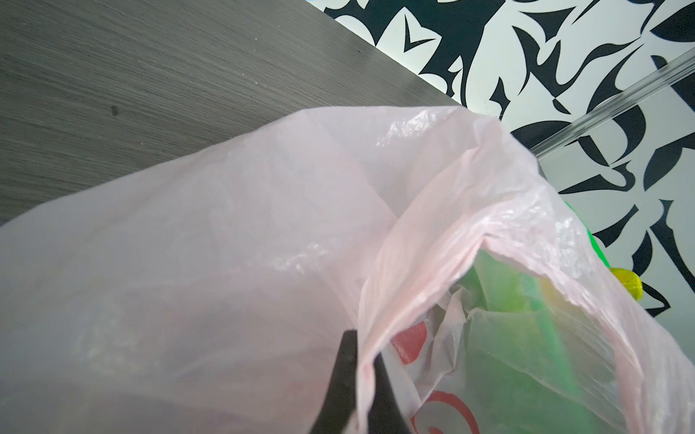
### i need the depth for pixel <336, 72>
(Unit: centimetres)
37.5

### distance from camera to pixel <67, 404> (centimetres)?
12.2

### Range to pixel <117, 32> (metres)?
0.216

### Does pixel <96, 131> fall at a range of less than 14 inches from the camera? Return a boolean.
True

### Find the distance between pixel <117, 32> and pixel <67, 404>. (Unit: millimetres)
265

